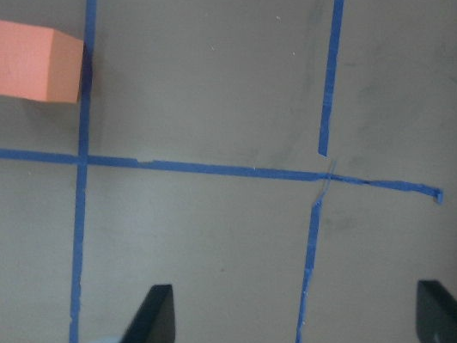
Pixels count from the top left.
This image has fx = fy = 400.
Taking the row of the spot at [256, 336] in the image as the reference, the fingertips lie above it.
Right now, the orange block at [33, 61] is 29.4 centimetres from the gripper tips.
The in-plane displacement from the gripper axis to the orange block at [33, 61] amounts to 20.4 centimetres to the left and 11.2 centimetres up.
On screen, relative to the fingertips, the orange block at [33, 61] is higher.
